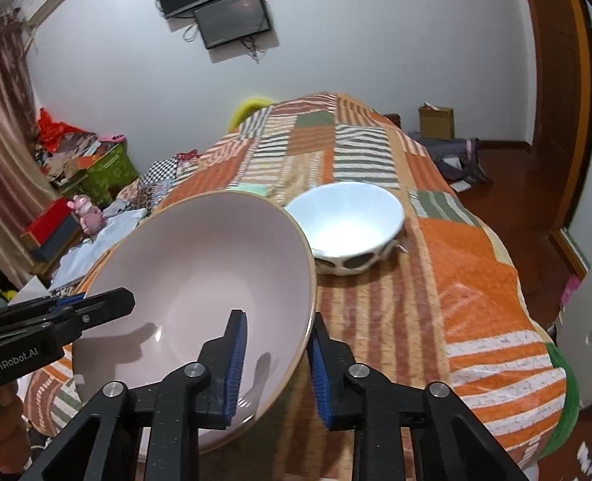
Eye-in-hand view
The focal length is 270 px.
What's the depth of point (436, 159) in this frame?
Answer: 53.2 in
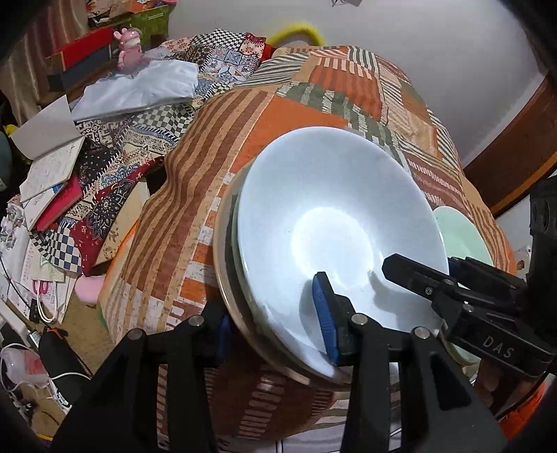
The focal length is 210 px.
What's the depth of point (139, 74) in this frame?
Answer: 18.4 in
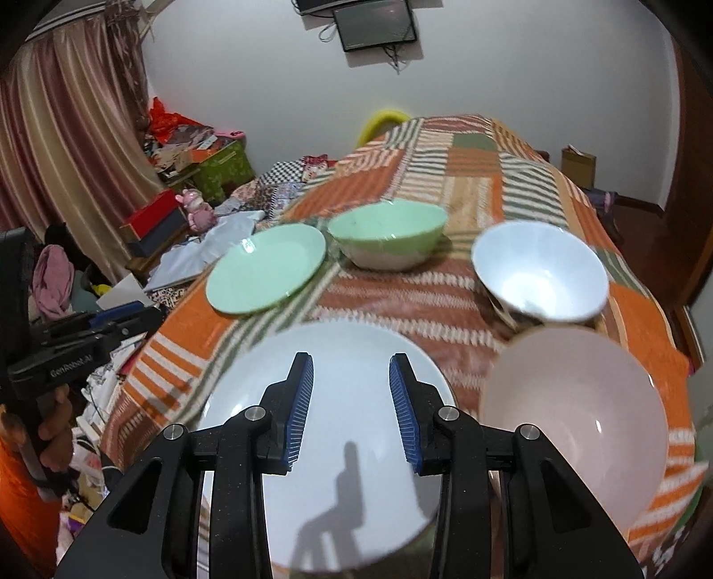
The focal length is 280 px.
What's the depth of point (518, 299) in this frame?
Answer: 9.5 in
